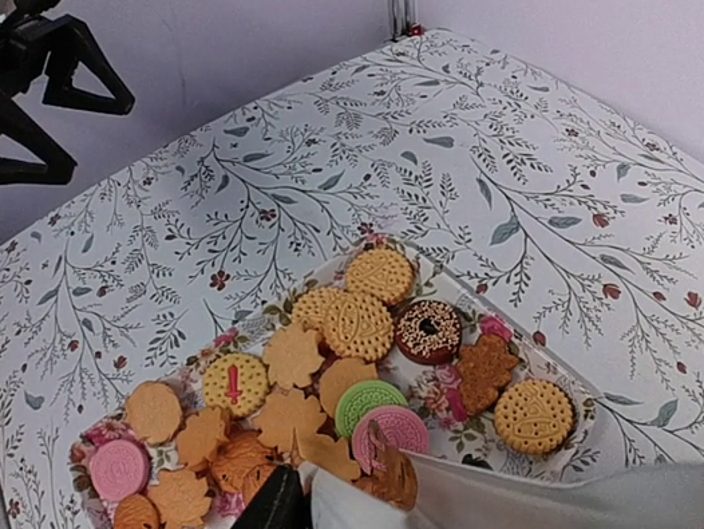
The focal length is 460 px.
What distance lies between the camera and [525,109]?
1.502 feet

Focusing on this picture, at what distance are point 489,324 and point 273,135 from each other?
309 mm

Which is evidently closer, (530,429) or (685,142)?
(530,429)

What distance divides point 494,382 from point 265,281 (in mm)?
187

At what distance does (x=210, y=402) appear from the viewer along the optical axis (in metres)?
0.28

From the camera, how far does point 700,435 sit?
22.5cm

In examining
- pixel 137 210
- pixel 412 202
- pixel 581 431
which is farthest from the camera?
pixel 137 210

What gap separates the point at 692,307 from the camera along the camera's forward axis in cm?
28.3

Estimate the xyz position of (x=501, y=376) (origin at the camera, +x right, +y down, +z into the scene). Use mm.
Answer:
(91, 69, 263)

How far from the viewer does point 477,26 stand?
1.832 ft

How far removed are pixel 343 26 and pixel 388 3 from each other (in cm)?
8.9

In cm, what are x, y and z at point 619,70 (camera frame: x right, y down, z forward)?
(29.9, -21.7, 41.9)

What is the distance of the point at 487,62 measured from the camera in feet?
1.75

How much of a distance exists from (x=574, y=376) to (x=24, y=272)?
0.51 metres

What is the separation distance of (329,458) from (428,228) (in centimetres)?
20.2

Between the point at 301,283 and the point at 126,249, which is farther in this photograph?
the point at 126,249

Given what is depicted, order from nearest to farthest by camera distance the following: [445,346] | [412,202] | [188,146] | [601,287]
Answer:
[445,346] → [601,287] → [412,202] → [188,146]

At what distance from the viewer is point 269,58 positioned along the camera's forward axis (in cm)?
57.9

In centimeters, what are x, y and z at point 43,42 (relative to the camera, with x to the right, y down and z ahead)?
(-20.3, -14.1, 22.6)

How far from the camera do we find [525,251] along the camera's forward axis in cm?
33.9

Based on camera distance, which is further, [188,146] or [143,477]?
[188,146]

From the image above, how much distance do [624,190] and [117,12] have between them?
56.9cm

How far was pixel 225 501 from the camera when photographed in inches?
9.59
